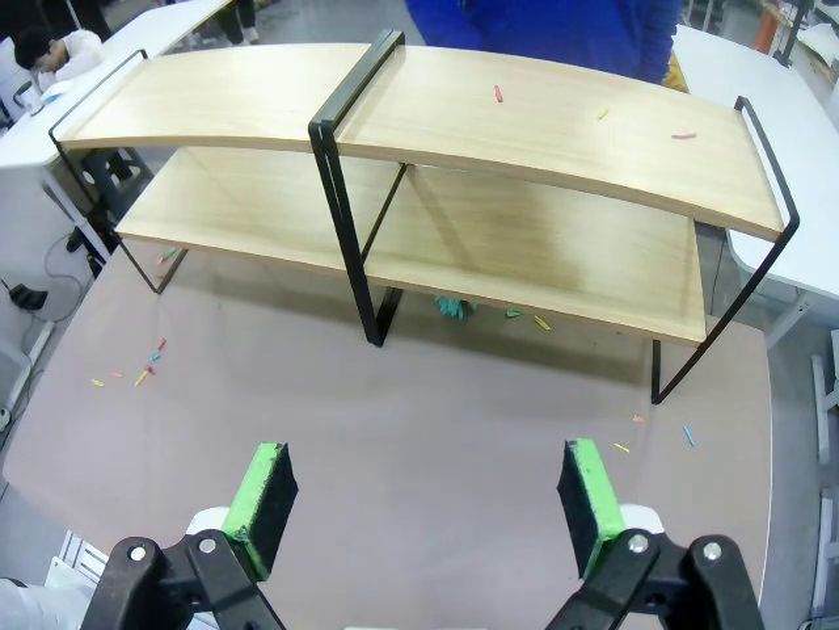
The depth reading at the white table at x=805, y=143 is 36.1 inches.
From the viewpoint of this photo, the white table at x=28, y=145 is 45.3 inches away.
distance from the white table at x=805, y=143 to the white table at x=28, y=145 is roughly 96.0 inches
